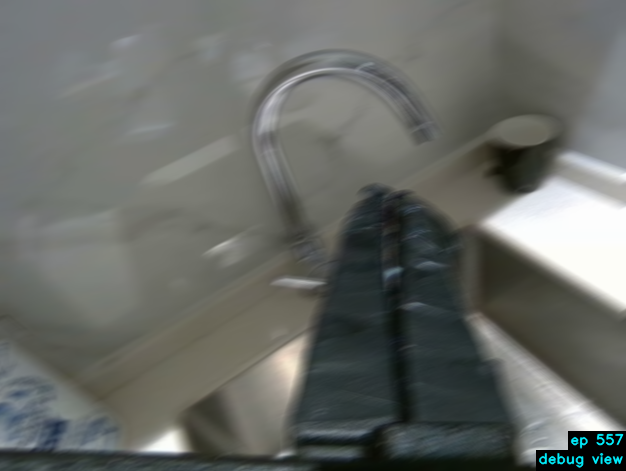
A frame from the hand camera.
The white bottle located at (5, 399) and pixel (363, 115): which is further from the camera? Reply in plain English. It's pixel (363, 115).
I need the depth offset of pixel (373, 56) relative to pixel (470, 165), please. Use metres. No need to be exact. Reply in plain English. Just about -0.16 m.
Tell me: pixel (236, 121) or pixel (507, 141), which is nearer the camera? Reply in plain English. Pixel (236, 121).
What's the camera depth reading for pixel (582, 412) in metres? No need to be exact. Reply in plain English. Approximately 0.58 m.
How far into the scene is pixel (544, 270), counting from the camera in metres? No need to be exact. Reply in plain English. 0.55 m from the camera.
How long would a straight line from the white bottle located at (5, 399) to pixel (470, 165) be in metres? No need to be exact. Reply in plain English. Around 0.70 m.
